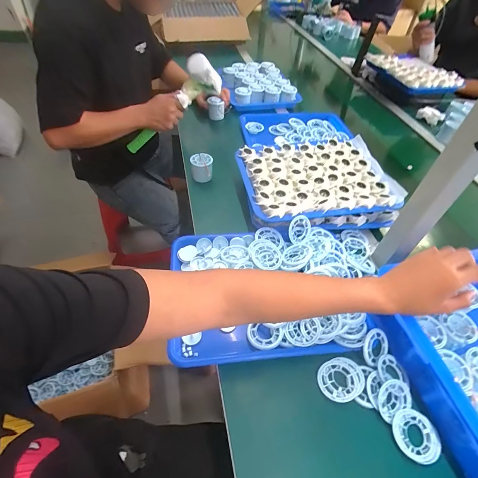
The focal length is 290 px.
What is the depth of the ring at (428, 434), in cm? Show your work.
Edge pixels: (398, 410), (434, 463)
Actual span across the line of sight ≈ 8.6 cm
Span in the image = √((434 − 398)² + (463 − 410)²) = 64 px
Depth = focal length × actual span / span in the image = 290 × 8.6 / 64 = 39.0 cm
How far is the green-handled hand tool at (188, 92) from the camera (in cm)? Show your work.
Edge pixels: (203, 54), (132, 153)
Actual span across the line of sight ≈ 35.2 cm
Span in the image = √((203 − 132)² + (153 − 54)²) = 122 px
Depth = focal length × actual span / span in the image = 290 × 35.2 / 122 = 83.7 cm
